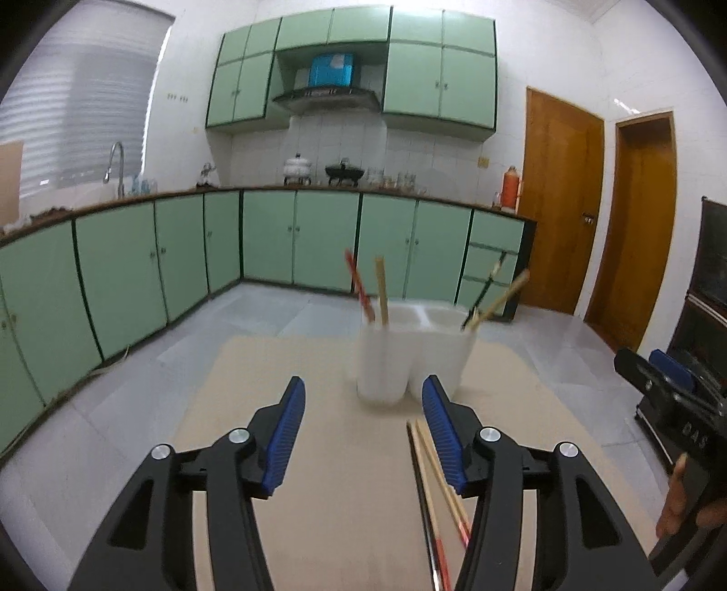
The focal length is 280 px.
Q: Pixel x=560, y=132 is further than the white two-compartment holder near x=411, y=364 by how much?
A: ~1.3m
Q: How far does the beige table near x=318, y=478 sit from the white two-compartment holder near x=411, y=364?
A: ~0.2m
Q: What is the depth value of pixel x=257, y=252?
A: ~2.0m
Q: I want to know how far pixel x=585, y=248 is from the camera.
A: ~2.0m
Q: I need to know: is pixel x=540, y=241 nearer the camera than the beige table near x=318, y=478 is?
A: no
